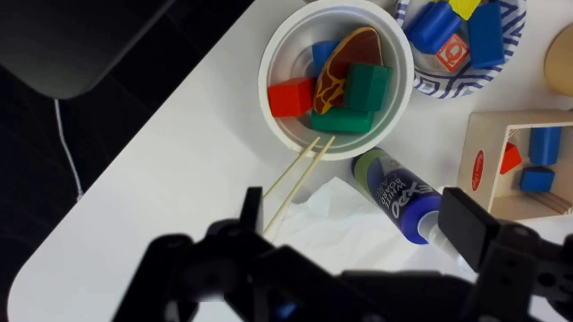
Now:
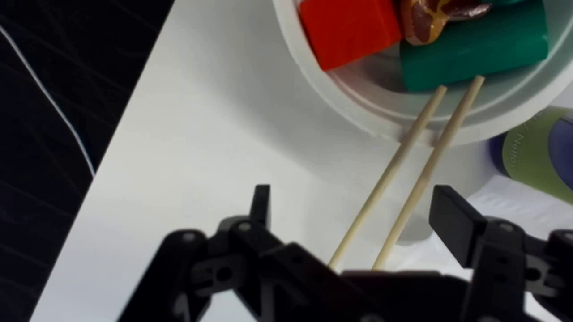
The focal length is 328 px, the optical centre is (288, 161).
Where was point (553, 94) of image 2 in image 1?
[367, 147]
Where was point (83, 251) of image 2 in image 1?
[117, 174]
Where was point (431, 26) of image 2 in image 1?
[323, 107]
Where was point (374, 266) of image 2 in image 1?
[278, 210]
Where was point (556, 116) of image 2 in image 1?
[376, 156]
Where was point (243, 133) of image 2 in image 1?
[225, 128]
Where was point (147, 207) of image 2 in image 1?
[161, 157]
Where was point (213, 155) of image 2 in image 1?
[206, 137]
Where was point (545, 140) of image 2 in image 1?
[367, 166]
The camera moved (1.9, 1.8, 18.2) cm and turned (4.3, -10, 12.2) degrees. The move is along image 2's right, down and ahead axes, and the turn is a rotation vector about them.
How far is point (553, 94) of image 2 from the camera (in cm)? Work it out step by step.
Match in image 1: (367, 147)
Lens distortion: small
Without the rotation = (367, 147) rotated by (-4.3, 10, -12.2) degrees = (428, 148)
Shift in x = 428 − 553 = -125 px
Pixels from centre = 428 − 288 = 140 px
Depth = (focal length × move right − pixels from centre × move ahead) ÷ shift = (328 × 1.9 − 140 × 18.2) ÷ (-125) = (623.2 − 2548) ÷ (-125) = -1924.8 ÷ (-125) = 15.4 cm
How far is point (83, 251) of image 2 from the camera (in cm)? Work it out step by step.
Match in image 1: (117, 174)
Lens distortion: small
Without the rotation = (117, 174) rotated by (-4.3, 10, -12.2) degrees = (191, 225)
Shift in x = 191 − 83 = 108 px
Pixels from centre = 191 − 288 = -97 px
Depth = (focal length × move right − pixels from centre × move ahead) ÷ shift = (328 × 1.9 − (-97) × 18.2) ÷ 108 = (623.2 − (-1765.4)) ÷ 108 = 2388.6 ÷ 108 = 22.1 cm
